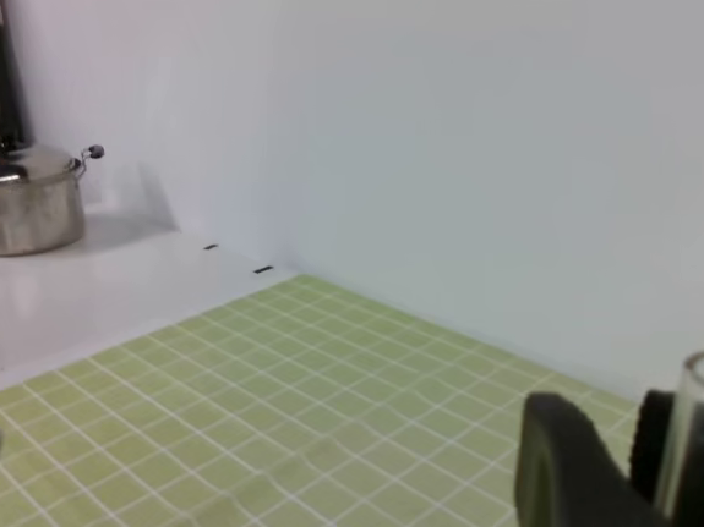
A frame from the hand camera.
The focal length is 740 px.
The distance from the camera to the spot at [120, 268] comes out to 1089 millimetres.
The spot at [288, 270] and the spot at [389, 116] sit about 303 millimetres from each other.
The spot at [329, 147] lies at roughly 958 millimetres from the camera.
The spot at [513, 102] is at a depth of 755 millimetres.
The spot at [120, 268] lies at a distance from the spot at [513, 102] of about 625 millimetres.
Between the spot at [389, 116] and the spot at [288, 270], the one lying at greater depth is the spot at [288, 270].
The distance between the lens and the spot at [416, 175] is 871 millimetres.
